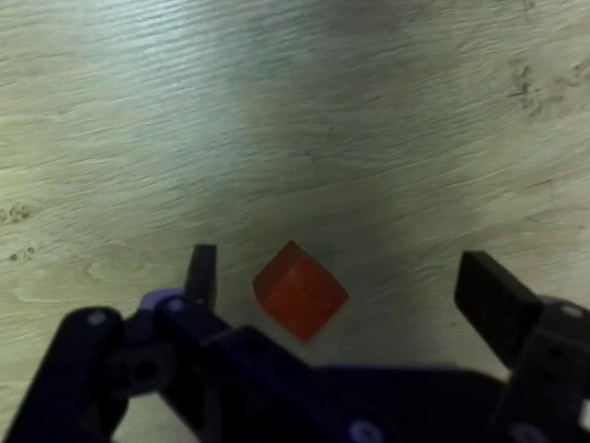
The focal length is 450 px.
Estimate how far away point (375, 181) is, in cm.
29.3
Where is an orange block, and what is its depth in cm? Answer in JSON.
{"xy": [302, 296], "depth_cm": 25.9}
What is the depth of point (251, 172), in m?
0.29
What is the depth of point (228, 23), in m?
0.27
